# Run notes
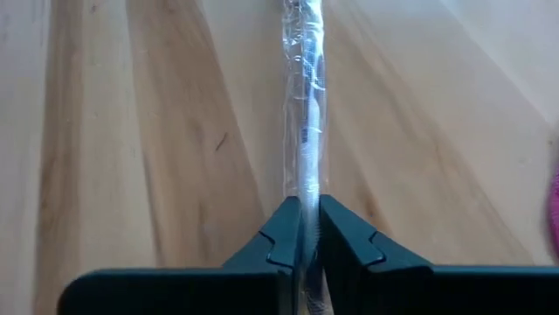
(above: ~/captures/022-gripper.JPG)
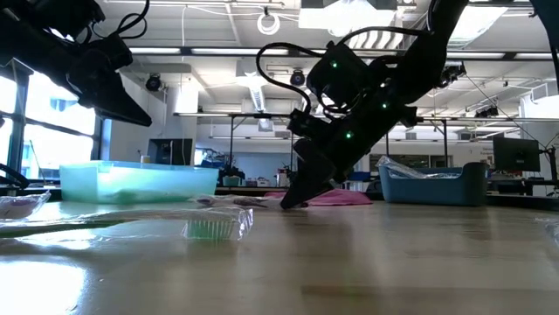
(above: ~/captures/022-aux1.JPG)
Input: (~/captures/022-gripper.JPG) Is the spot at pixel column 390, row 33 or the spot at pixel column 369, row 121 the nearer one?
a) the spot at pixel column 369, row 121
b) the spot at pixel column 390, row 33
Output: a)
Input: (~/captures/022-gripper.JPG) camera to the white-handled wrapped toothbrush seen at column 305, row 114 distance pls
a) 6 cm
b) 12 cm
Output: b)
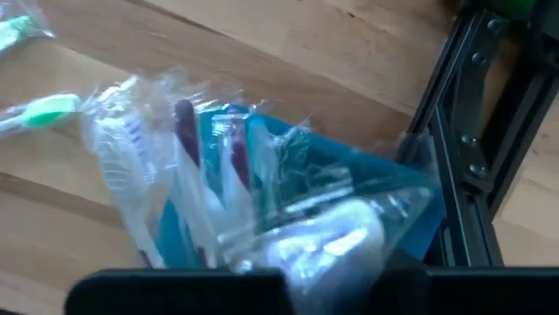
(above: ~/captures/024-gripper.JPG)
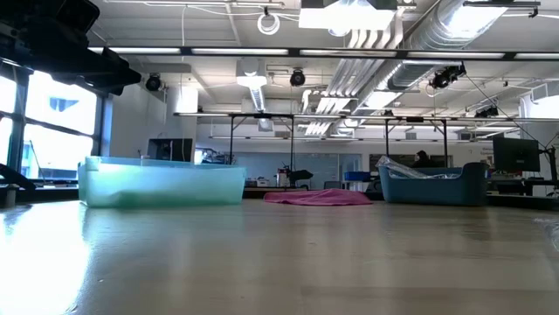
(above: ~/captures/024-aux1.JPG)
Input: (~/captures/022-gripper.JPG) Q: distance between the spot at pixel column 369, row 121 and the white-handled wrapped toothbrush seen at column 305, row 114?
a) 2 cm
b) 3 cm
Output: b)
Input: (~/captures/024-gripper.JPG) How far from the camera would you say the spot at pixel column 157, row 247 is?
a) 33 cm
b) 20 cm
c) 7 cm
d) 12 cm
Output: d)
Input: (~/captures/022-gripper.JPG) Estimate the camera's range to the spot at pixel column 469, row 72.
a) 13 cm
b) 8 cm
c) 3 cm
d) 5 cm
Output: a)
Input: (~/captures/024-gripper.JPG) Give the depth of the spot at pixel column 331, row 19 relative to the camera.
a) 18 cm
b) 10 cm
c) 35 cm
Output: a)
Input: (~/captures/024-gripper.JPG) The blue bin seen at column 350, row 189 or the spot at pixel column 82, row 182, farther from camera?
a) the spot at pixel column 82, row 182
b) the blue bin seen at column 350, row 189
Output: a)
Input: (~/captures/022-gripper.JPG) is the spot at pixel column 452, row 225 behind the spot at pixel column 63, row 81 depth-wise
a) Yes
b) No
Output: b)
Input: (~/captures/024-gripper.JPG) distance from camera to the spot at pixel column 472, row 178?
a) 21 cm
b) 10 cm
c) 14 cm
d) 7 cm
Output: c)
